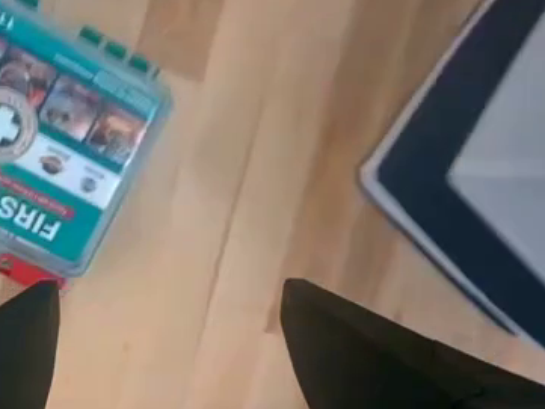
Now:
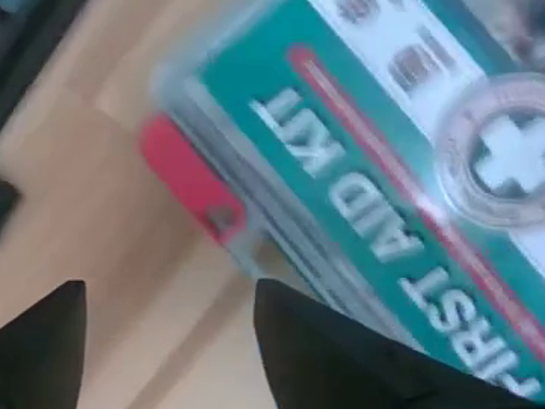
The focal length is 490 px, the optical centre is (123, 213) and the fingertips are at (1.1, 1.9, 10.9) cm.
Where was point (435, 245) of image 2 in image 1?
out of view
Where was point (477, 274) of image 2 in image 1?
[9, 184]
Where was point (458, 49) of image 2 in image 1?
out of view
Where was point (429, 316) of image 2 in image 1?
out of view
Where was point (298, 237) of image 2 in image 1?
out of view
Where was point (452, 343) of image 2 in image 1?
[14, 221]
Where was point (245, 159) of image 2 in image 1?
out of view
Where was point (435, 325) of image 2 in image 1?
[3, 216]
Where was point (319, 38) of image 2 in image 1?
out of view
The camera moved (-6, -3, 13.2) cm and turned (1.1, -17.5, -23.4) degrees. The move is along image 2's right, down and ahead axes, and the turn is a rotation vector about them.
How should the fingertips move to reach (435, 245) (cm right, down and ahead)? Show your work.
Same point in image 1: out of view, so can't triangulate
Depth by eye ≈ 11.9 cm
Right of the camera = (x - centre x) × depth / focal length = (435 - 123) × 11.9 / 490 = 7.6 cm
Down from the camera = (y - centre y) × depth / focal length = (245 - 213) × 11.9 / 490 = 0.8 cm
From the fingertips = (right, down, depth) - fingertips = (7.6, 0.8, 11.9) - (1.1, 1.9, 10.9) = (6.5, -1.1, 1.0) cm
Between the fingers? no
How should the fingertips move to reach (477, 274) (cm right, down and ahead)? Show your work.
Same point in image 1: (9, 184)
Lens distortion: small
With the camera's turn undone = (9, 184) rotated by (-1.1, 17.5, 23.4) degrees = (175, 182)
Shift in x = 175 - 477 = -302 px
Pixels from centre = 175 - 123 = 52 px
Depth = (focal length × move right - pixels from centre × move ahead) / shift = (490 × (-6) - 52 × 13.2) / (-302) = (-2940 - 686.4) / (-302) = -3626.4 / (-302) = 12.0 cm
Right of the camera = (x - centre x) × depth / focal length = (477 - 123) × 12.0 / 490 = 8.7 cm
Down from the camera = (y - centre y) × depth / focal length = (274 - 213) × 12.0 / 490 = 1.5 cm
From the fingertips = (right, down, depth) - fingertips = (8.7, 1.5, 12.0) - (1.1, 1.9, 10.9) = (7.6, -0.4, 1.1) cm
Between the fingers? no
